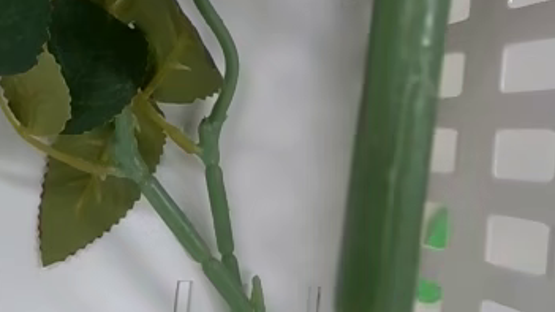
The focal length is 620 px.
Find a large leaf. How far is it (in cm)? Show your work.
Location: (101, 65)
Opposite edges: (90, 1), (113, 118)
Apparent span = √((113 − 90)² + (118 − 1)²) = 119 px
Real span ≈ 2.9 cm
Depth = focal length × real span ÷ apparent span = 620 × 2.9 ÷ 119 = 15.1 cm
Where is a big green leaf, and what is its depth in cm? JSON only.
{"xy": [181, 65], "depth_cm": 16.0}
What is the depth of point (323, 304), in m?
0.210
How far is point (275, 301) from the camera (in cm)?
20.7
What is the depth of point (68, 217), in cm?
18.8
